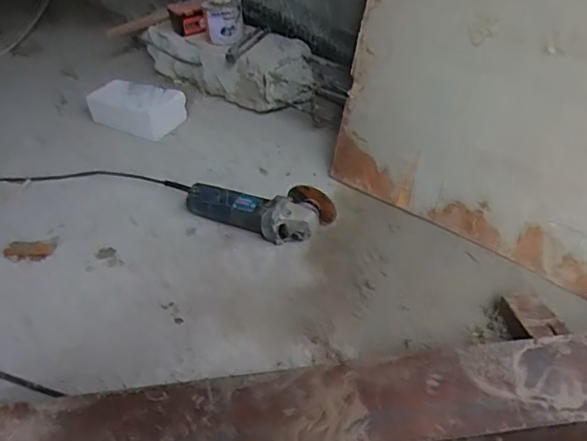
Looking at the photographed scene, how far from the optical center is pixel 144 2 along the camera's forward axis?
1512mm

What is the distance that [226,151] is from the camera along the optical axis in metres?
1.231

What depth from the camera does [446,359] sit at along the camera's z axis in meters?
0.689

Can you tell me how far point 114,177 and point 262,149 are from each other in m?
0.318

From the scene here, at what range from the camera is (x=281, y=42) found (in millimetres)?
1300

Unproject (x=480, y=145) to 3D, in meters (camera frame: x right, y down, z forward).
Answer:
(0.312, -0.125, 0.927)

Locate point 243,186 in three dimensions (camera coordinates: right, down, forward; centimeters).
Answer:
(-10.1, -7.0, 112.9)

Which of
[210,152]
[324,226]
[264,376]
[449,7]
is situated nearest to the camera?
[264,376]

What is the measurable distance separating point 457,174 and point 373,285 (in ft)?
0.809

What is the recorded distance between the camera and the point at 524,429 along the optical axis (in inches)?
24.14

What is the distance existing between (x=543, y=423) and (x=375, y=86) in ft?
2.070

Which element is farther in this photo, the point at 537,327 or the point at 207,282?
the point at 207,282

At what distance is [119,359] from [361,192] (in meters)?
0.540

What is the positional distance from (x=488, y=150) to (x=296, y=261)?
0.368 meters

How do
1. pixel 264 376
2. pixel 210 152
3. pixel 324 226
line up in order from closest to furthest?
pixel 264 376 → pixel 324 226 → pixel 210 152

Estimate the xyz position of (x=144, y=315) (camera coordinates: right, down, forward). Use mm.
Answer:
(-230, 147, 860)

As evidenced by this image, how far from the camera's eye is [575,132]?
83.2 cm

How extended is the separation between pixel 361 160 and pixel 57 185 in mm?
625

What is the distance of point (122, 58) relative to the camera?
1.554 metres

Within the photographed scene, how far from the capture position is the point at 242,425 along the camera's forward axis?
0.620 m

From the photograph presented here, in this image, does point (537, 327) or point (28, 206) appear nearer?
point (537, 327)

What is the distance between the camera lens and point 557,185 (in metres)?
0.866

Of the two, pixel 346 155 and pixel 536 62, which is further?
pixel 346 155
